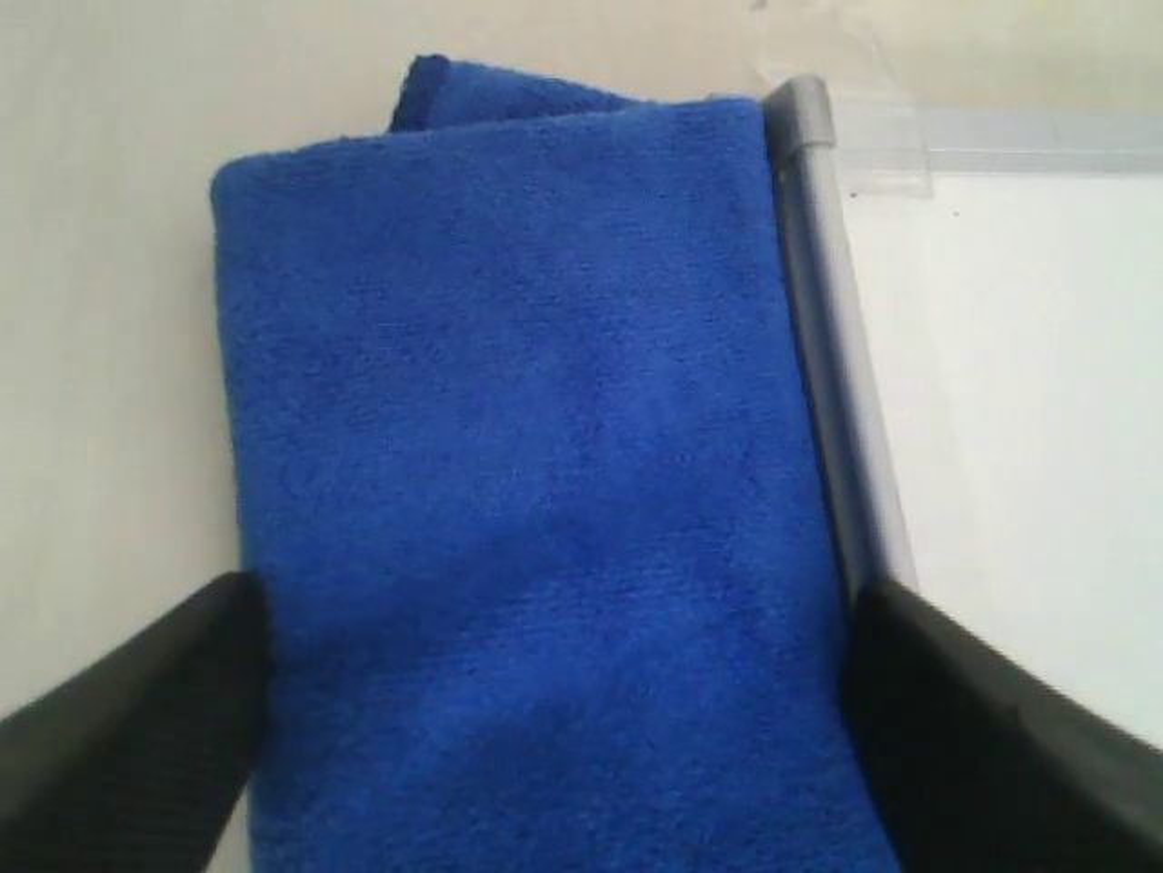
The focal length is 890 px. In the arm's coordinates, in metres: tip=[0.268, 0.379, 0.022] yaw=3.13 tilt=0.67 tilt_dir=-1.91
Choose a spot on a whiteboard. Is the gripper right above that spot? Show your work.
Whiteboard: at (1018, 364)
Spot straight below the gripper: (574, 638)
Error right in the image ~ 0.093 m
Error up in the image ~ 0.054 m
Image right, in the arm's axes = (cos(yaw), sin(yaw)) = (cos(3.13), sin(3.13)) = (-1.000, 0.012)
Image up, in the arm's axes = (-sin(yaw), cos(yaw)) = (-0.012, -1.000)
Move = error right * image right + error up * image up = 0.093 * (-1.000, 0.012) + 0.054 * (-0.012, -1.000) = (-0.094, -0.053) m
Goal = tip + move = (0.268, 0.379) + (-0.094, -0.053) = (0.174, 0.326) m
Length of the move = sqrt((-0.094)**2 + (-0.053)**2) = 0.108 m
Lined up (within 0.02 m)? 0.108 >= 0.02, so no
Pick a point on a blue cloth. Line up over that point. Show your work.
Blue cloth: at (529, 457)
Spot straight below the gripper: (574, 638)
Error right in the image ~ -0.008 m
Error up in the image ~ 0.023 m
Image right, in the arm's axes = (cos(yaw), sin(yaw)) = (cos(3.13), sin(3.13)) = (-1.000, 0.012)
Image up, in the arm's axes = (-sin(yaw), cos(yaw)) = (-0.012, -1.000)
Move = error right * image right + error up * image up = -0.008 * (-1.000, 0.012) + 0.023 * (-0.012, -1.000) = (0.008, -0.023) m
Goal = tip + move = (0.268, 0.379) + (0.008, -0.023) = (0.276, 0.356) m
Length of the move = sqrt(0.008**2 + (-0.023)**2) = 0.024 m
Lined up already (within 0.02 m)? 0.024 >= 0.02, so no
